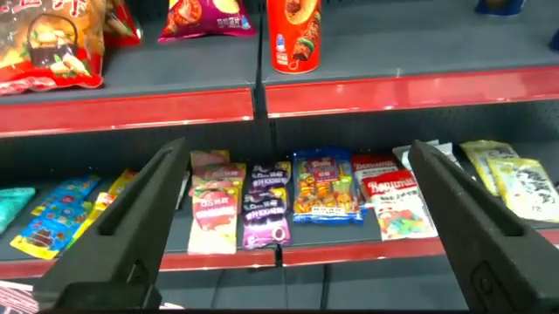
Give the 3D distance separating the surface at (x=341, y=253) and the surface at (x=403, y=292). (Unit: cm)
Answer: 46.4
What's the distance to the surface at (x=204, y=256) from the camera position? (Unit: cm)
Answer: 63.1
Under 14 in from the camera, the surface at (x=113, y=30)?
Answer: no
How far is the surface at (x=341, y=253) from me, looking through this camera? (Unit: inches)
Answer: 25.0
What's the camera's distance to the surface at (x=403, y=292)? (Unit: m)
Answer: 0.937
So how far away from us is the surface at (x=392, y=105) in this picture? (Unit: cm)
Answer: 35.7
